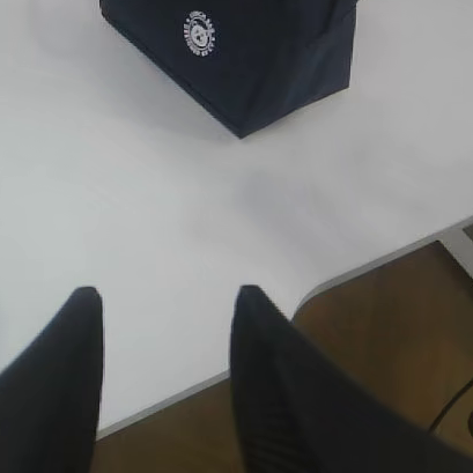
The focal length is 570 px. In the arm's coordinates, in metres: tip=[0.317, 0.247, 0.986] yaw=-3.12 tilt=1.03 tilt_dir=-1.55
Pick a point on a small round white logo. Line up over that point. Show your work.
Small round white logo: pixel (199, 34)
Spot straight below the gripper: below the picture
Gap right in the picture ≈ 0.030 m
Gap up in the picture ≈ 0.310 m
Picture right, in the arm's axes = (cos(yaw), sin(yaw)) = (cos(-3.12), sin(-3.12)) = (-1.000, -0.022)
Picture up, in the arm's axes = (-sin(yaw), cos(yaw)) = (0.022, -1.000)
Move = gap right * picture right + gap up * picture up = 0.030 * (-1.000, -0.022) + 0.310 * (0.022, -1.000) = (-0.023, -0.311) m
Goal = tip + move = (0.317, 0.247) + (-0.023, -0.311) = (0.294, -0.064) m
Length of the move = sqrt((-0.023)^2 + (-0.311)^2) = 0.312 m
Lined up before moving (within 0.02 m)? 0.312 >= 0.02, so no
